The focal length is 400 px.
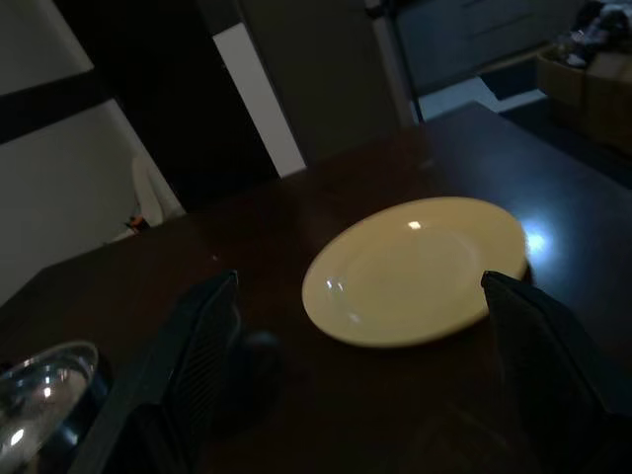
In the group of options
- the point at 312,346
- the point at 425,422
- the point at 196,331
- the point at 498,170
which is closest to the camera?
the point at 196,331

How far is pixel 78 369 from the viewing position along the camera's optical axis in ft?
1.13

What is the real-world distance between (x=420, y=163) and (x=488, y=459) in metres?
0.42

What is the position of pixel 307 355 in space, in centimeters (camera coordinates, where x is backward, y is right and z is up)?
(-33.2, -0.7, -10.2)

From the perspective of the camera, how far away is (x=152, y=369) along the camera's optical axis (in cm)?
7.1

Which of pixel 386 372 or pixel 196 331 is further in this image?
pixel 386 372

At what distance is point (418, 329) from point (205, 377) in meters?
0.24

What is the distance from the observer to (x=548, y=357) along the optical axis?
7.8 centimetres

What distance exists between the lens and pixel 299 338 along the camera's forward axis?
1.164 feet

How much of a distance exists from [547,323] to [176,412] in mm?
73

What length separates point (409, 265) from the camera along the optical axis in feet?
1.24

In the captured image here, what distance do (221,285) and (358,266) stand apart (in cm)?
31.2

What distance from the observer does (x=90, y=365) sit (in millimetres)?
338

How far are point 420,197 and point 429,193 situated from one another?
0.040 feet

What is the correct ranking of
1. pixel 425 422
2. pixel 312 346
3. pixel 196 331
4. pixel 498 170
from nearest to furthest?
pixel 196 331 < pixel 425 422 < pixel 312 346 < pixel 498 170

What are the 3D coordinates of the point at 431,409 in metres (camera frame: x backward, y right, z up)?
(-0.247, 0.071, -0.109)

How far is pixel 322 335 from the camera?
0.35m

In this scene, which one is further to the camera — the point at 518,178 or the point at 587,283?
the point at 518,178

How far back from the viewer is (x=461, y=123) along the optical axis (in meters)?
0.62

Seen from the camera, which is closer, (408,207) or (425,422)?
(425,422)

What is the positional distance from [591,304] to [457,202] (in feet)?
0.54

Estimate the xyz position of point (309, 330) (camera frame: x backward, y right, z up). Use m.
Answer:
(-0.359, -0.006, -0.088)

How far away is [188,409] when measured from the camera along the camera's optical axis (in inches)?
2.82
